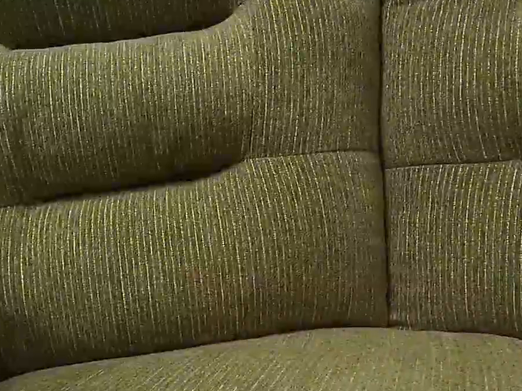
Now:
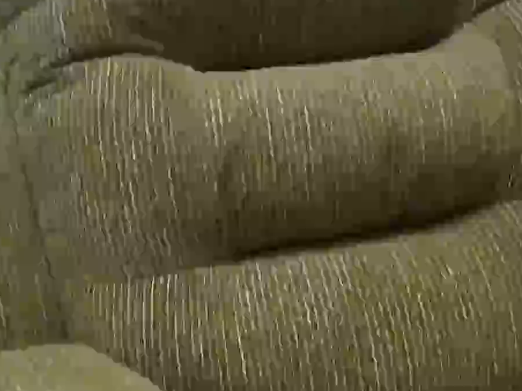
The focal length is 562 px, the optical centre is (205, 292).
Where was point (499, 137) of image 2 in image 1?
[240, 103]
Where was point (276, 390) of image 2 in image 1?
[48, 304]
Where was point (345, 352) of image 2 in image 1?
[105, 277]
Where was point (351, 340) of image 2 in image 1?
[111, 268]
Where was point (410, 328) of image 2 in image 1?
[154, 259]
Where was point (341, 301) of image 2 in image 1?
[104, 237]
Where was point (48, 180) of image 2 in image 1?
out of view
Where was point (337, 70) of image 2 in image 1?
[117, 47]
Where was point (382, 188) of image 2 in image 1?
[145, 146]
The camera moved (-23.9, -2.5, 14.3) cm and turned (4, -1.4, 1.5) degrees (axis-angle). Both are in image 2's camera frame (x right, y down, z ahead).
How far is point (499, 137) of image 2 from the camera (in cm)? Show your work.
Same point in image 1: (240, 103)
Lens distortion: too large to triangulate
Depth by eye: about 53.6 cm
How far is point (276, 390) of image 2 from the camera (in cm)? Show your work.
Same point in image 1: (48, 304)
Lens distortion: small
Corrected for the turn = (48, 304) rotated by (-4, 1.4, -1.5) degrees = (63, 347)
Disparity in x = 63 - 276 = -213 px
Pixels from centre = 63 - 205 = -142 px
Depth = (focal length * move right - pixels from centre * move ahead) / disparity = (562 * (-23.9) - (-142) * 14.3) / (-213) = (-13431.8 - (-2030.6)) / (-213) = -11401.2 / (-213) = 53.5 cm
